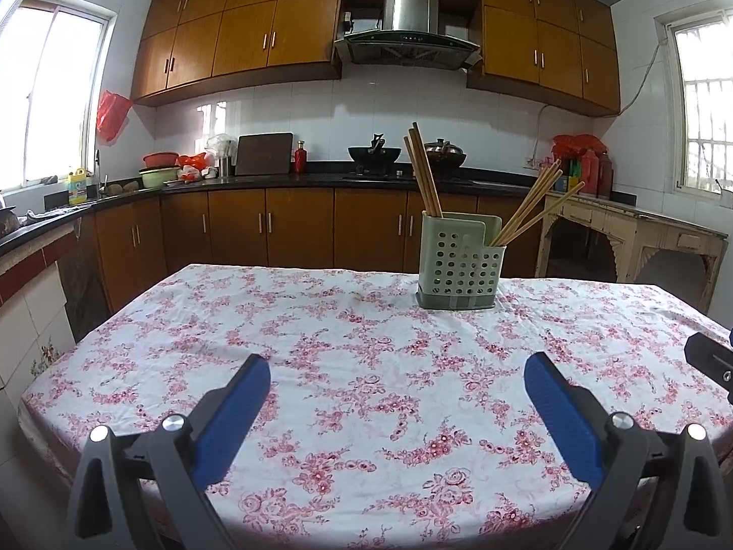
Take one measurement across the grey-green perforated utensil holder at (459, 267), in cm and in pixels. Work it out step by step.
Physical size ≈ 13.0 cm
Edges: (420, 258), (501, 265)
Size in the image = √((501 - 420)² + (265 - 258)²) = 81 px
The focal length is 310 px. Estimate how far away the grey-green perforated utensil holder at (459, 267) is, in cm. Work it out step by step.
Distance = focal length × physical size / size in the image = 310 × 13.0 / 81 = 49.8 cm
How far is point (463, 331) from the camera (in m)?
0.415
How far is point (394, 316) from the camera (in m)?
0.450
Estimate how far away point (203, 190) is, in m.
1.475
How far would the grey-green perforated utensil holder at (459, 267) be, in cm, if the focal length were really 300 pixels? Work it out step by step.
Distance = focal length × physical size / size in the image = 300 × 13.0 / 81 = 48.1 cm
